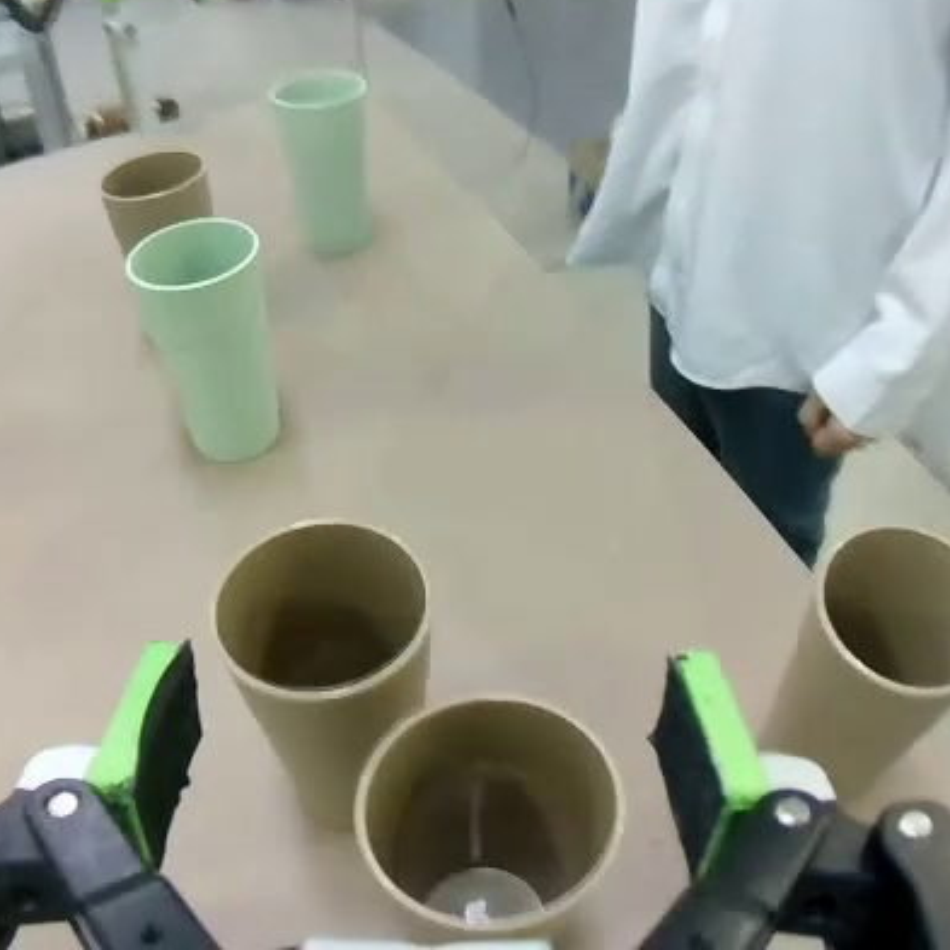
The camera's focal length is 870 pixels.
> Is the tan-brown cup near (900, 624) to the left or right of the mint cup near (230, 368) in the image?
right
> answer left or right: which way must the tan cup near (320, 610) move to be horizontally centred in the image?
right
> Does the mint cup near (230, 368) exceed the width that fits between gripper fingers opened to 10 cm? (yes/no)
no
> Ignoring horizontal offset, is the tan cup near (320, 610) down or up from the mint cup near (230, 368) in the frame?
down
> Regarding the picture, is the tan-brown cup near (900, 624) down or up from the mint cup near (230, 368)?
down
